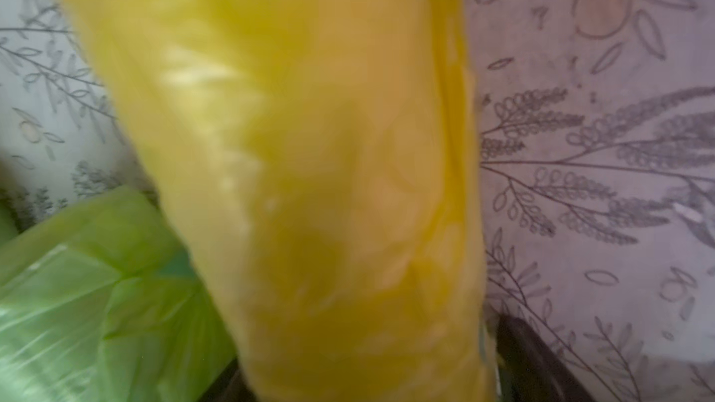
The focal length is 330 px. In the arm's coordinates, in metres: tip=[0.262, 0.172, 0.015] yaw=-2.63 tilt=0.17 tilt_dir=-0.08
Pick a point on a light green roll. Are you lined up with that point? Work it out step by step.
Light green roll: at (49, 315)
Spot straight below the gripper: (399, 313)
Offset right in the picture ~ -0.080 m
Offset up in the picture ~ 0.019 m
Picture right, in the arm's axes = (cos(yaw), sin(yaw)) = (cos(-2.63), sin(-2.63)) = (-0.872, -0.490)
Picture up, in the arm's axes = (-sin(yaw), cos(yaw)) = (0.490, -0.872)
Move = offset right * picture right + offset up * picture up = -0.080 * (-0.872, -0.490) + 0.019 * (0.490, -0.872) = (0.079, 0.023) m
Goal = tip + move = (0.262, 0.172) + (0.079, 0.023) = (0.341, 0.195) m
Length of the move = sqrt(0.079**2 + 0.023**2) = 0.082 m
Lined up (within 0.02 m)? 0.082 >= 0.02, so no
